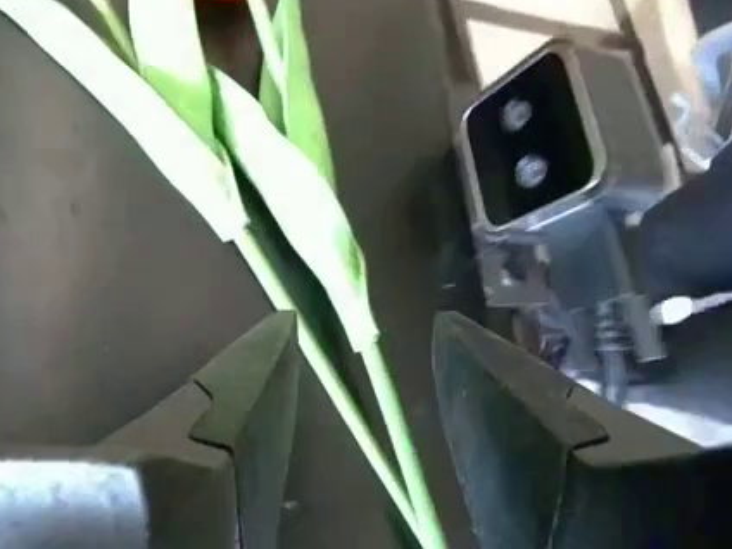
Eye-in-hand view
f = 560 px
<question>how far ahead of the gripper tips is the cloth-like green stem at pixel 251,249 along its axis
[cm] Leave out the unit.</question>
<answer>3.3</answer>
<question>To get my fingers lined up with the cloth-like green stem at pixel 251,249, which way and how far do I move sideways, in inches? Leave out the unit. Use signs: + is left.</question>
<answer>+1.1</answer>
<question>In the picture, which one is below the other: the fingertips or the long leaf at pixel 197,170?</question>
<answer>the fingertips</answer>
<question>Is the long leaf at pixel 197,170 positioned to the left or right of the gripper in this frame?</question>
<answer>left</answer>
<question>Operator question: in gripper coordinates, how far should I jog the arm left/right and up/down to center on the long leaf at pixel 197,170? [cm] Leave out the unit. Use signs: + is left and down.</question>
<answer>[+4.0, -2.6]</answer>
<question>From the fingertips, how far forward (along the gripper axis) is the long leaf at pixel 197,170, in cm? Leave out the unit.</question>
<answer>3.7</answer>
